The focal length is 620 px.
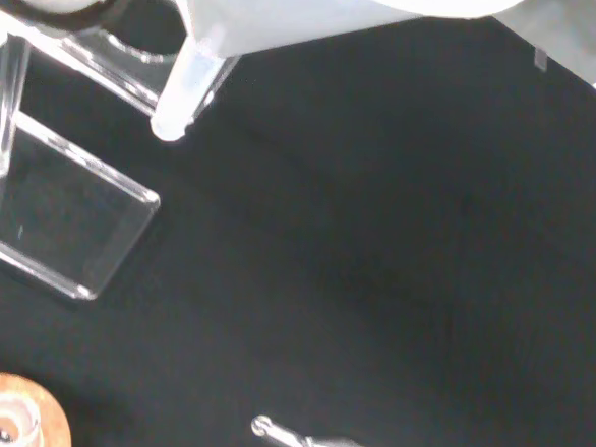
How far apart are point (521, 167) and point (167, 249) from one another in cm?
43.5

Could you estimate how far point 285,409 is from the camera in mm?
426

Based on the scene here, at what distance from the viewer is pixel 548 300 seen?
61.2 cm

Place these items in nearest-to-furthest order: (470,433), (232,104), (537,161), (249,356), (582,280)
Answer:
(249,356)
(470,433)
(232,104)
(582,280)
(537,161)

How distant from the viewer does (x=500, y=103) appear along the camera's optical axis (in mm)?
741

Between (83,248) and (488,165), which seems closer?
(83,248)

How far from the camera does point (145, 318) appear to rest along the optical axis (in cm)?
41.1

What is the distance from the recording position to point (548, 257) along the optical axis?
64.5cm

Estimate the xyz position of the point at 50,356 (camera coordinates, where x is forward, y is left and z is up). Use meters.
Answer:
(0.373, 0.148, -0.080)

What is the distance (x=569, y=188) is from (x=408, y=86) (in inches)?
8.93

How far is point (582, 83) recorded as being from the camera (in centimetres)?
85.9

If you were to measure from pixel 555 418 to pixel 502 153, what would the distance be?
0.949ft

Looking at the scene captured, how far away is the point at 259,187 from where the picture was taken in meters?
0.510

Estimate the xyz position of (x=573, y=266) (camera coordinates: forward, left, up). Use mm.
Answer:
(657, -288, -45)

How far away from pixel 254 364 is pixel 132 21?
0.306 metres

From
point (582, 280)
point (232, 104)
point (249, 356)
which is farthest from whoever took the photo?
point (582, 280)

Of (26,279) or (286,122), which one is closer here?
(26,279)

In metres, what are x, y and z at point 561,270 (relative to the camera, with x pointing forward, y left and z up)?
(0.645, -0.271, -0.049)

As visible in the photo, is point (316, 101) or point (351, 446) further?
point (316, 101)

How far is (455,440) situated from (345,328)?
120mm

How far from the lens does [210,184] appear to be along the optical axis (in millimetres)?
487

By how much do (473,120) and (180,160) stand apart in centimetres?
36.3

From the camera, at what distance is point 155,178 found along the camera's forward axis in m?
0.465
